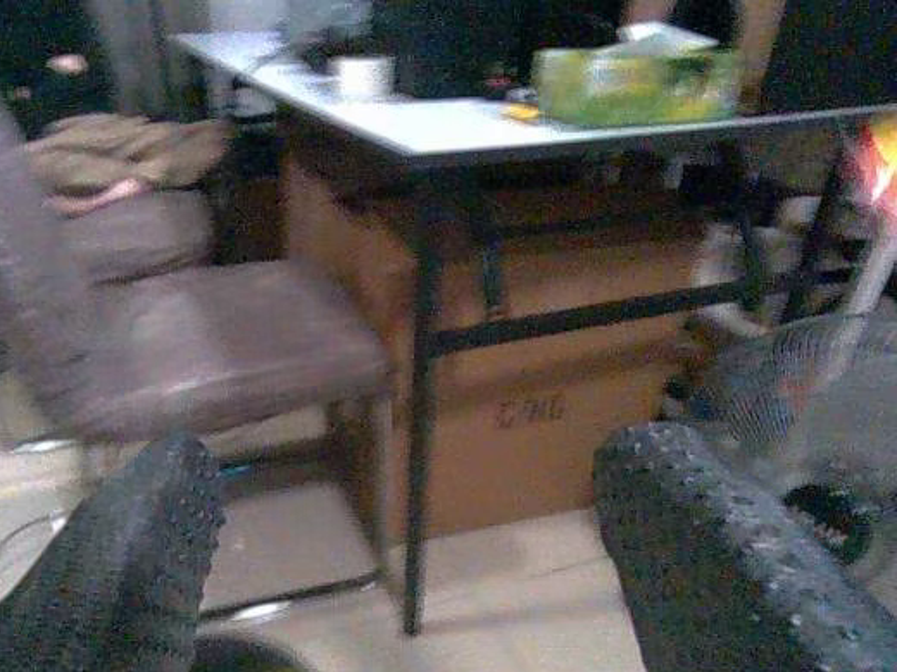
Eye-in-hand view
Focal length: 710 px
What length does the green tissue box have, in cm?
21.6 cm.
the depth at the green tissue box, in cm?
73.1 cm.
